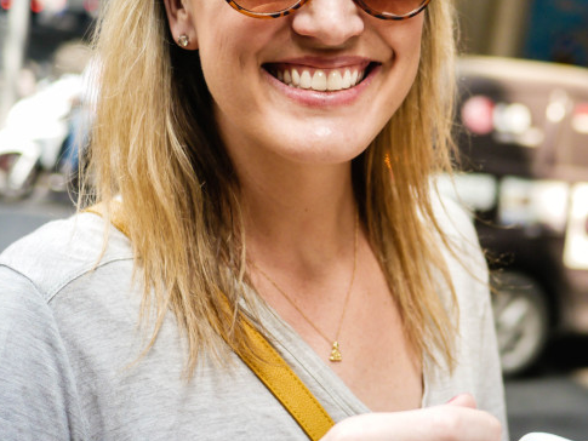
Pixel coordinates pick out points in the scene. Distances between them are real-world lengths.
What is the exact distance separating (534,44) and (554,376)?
6.28 meters

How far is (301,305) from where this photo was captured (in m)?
1.57

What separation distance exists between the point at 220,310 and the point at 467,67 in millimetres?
4937

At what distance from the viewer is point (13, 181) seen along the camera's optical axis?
415 inches

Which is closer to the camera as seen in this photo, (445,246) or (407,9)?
(407,9)

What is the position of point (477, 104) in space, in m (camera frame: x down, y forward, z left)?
(-0.70, 5.95, -1.10)

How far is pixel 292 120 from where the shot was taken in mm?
1401

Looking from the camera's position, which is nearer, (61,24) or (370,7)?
(370,7)

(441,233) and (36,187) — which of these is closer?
(441,233)

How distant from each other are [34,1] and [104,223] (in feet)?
103

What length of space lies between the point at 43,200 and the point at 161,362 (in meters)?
9.97

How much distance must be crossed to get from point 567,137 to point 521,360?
1.47 metres

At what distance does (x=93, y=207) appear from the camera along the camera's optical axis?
1516mm

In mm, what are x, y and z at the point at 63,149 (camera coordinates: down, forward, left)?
(-713, 10361, 2275)

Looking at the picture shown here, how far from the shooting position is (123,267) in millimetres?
1395

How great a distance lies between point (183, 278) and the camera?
140 cm

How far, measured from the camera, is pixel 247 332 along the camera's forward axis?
1.39 metres

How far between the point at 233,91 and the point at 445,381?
60 cm

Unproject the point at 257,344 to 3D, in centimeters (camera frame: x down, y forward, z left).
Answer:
(17, 138, 5)

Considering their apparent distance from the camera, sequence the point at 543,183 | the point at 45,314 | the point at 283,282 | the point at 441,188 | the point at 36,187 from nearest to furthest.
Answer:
1. the point at 45,314
2. the point at 283,282
3. the point at 441,188
4. the point at 543,183
5. the point at 36,187

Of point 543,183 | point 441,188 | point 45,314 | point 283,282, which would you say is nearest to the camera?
point 45,314

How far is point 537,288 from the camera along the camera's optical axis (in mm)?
6237

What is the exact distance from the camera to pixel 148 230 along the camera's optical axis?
1444mm
